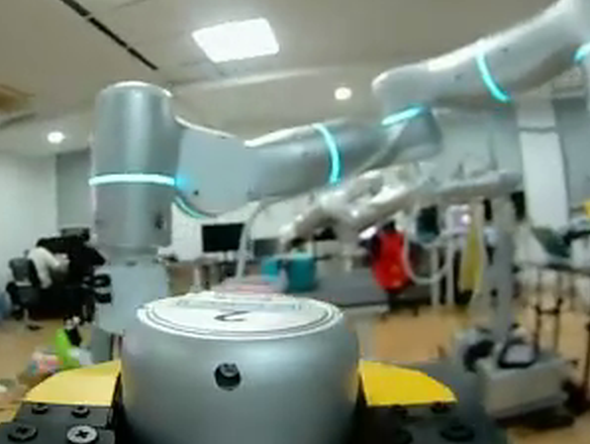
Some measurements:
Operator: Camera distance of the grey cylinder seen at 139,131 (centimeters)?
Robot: about 44.6 centimeters
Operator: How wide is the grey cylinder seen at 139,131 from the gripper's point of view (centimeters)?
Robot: about 9.7 centimeters
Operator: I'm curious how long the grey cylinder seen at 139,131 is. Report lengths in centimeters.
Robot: about 18.6 centimeters
